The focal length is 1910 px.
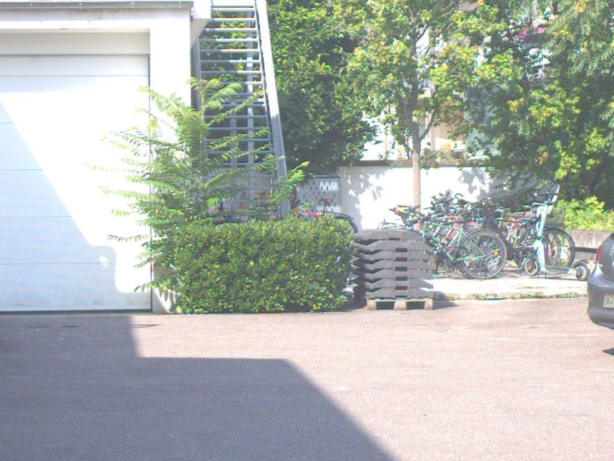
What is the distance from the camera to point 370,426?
12.4 m

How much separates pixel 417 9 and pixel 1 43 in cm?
846

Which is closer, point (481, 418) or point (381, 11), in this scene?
point (481, 418)

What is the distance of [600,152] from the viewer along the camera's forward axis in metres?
32.3

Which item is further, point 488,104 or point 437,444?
point 488,104

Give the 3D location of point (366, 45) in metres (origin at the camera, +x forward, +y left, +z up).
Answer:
(36.55, -1.14, 3.53)

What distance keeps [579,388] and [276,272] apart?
8.22 meters

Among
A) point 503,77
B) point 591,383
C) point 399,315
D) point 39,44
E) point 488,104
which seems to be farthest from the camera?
point 488,104

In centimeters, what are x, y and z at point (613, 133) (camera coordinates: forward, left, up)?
(3205, -515, 162)

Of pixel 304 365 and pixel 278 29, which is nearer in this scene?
pixel 304 365

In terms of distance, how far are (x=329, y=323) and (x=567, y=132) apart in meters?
12.3

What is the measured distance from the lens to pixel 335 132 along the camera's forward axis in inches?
1381

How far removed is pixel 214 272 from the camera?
73.8ft

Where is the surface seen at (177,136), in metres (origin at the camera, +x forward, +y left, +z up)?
(24.34, 1.66, 1.19)

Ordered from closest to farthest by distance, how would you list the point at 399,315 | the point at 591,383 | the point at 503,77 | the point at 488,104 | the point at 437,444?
the point at 437,444 < the point at 591,383 < the point at 399,315 < the point at 503,77 < the point at 488,104

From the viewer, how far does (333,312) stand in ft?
74.9

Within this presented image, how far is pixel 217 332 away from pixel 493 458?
940 cm

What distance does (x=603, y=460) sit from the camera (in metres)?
10.9

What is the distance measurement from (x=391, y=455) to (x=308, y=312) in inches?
459

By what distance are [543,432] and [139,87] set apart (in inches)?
539

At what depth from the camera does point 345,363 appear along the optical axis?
16.7 m

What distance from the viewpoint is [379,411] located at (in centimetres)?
1310

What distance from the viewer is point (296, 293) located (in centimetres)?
2252
